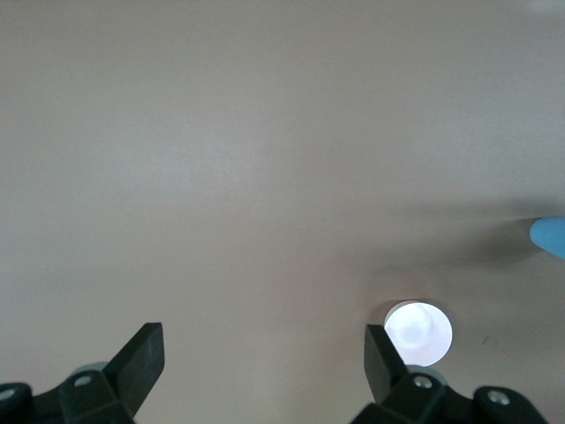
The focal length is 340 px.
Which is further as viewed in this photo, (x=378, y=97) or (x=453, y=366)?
(x=453, y=366)

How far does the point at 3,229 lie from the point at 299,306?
60.5cm

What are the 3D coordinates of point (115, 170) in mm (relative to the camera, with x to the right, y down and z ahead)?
(-323, -85, 646)

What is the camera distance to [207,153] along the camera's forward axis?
63.1 centimetres

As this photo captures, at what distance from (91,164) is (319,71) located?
1.509 ft

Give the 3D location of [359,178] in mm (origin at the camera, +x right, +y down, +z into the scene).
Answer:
(134, -67, 618)

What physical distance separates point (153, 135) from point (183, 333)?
1.267ft

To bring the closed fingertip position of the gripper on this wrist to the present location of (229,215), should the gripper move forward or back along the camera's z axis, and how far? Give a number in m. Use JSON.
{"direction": "forward", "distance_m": 0.477}

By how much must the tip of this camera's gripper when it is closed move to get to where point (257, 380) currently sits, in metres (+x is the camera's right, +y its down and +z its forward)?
(-0.045, 0.263, 0.510)

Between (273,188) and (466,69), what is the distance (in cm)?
39.4

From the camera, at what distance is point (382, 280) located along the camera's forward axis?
2.087ft

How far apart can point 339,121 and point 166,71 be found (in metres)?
0.327

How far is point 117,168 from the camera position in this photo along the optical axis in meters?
0.645

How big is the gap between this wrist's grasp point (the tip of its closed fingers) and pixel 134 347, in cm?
6.1

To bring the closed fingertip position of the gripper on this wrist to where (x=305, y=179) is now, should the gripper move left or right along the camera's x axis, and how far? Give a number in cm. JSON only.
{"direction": "right", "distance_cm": 4.8}

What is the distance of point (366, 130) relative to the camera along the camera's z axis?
60.8 centimetres

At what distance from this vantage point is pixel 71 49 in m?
0.625

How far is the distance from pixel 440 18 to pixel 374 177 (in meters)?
0.289

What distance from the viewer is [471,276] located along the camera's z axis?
62.4 cm

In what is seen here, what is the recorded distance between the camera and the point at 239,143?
62.5cm

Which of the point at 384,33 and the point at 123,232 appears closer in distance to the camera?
the point at 384,33

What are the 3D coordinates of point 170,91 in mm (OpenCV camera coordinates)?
(-209, -227, 623)

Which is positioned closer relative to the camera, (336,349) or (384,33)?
(384,33)

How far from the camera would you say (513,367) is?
2.092 ft

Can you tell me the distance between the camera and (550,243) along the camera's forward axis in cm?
54.7
